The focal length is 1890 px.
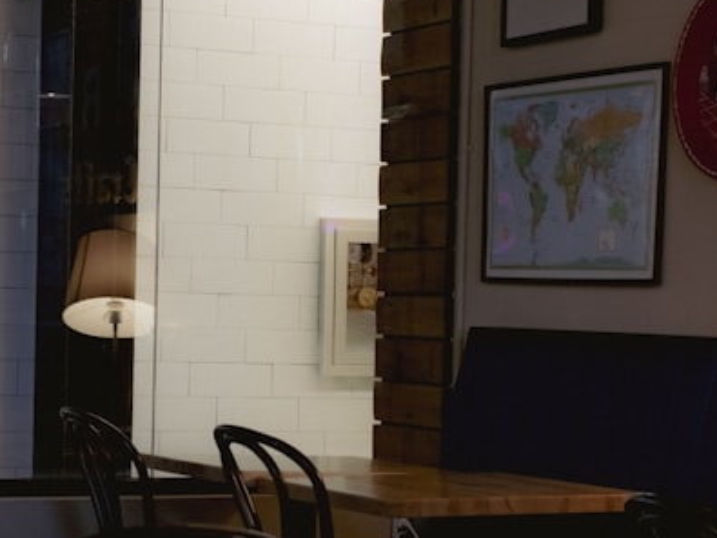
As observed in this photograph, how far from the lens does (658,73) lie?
5.09 metres

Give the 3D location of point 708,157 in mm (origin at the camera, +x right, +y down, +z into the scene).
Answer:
(876, -278, 4891)

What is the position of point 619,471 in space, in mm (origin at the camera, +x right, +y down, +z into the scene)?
(671, 523, 4938)

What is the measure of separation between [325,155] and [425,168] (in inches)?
16.6

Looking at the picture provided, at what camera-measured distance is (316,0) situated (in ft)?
20.6

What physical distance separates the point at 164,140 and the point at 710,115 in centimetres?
187

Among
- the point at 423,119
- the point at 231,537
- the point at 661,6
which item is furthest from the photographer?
the point at 423,119

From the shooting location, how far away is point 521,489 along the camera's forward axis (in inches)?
172

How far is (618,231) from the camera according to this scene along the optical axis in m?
5.18

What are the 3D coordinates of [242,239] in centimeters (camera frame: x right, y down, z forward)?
(-38, -10, 612)

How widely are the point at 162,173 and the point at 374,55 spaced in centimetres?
84

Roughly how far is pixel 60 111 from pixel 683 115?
200 centimetres

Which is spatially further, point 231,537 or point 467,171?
point 467,171

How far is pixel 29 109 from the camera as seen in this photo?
19.4 feet

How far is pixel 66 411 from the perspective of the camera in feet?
16.0

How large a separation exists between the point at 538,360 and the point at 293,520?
0.98 m

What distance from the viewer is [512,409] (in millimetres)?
5378

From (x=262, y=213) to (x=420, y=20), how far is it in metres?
0.79

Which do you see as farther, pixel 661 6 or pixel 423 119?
pixel 423 119

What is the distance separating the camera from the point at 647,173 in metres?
5.10

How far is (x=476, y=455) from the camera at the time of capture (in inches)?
215

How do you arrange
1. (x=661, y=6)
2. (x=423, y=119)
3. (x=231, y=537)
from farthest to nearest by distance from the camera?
(x=423, y=119), (x=661, y=6), (x=231, y=537)

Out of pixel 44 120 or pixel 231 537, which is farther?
pixel 44 120
